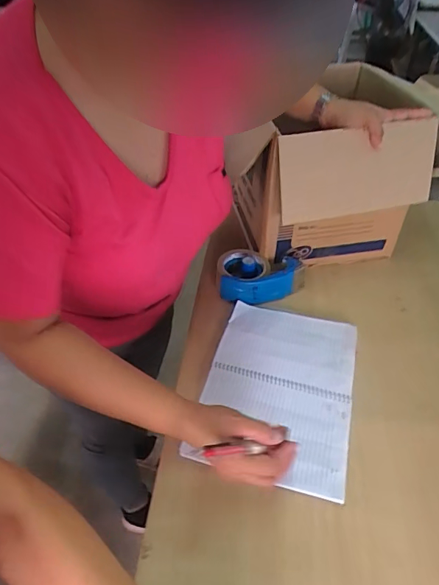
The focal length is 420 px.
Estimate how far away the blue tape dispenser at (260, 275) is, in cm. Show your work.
Edges: (217, 272), (303, 283)
Real size ≈ 15.8 cm
Apparent size = sqrt((303 - 217)^2 + (283 - 272)^2) = 87 px
Depth = focal length * real size / apparent size = 420 * 15.8 / 87 = 76.3 cm
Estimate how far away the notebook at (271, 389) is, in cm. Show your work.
Edges: (277, 309), (279, 485)
Real size ≈ 26.6 cm
Apparent size = sqrt((279 - 277)^2 + (485 - 309)^2) = 176 px
Depth = focal length * real size / apparent size = 420 * 26.6 / 176 = 63.5 cm
